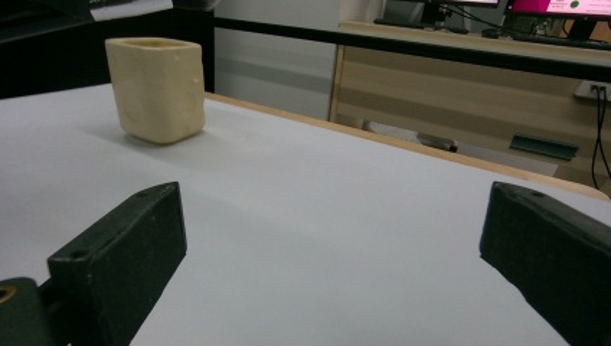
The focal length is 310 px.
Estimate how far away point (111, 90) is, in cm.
56.0
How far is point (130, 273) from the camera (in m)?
0.065
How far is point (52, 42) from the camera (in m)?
1.032
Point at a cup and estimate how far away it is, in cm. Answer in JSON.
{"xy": [157, 88], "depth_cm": 33.3}
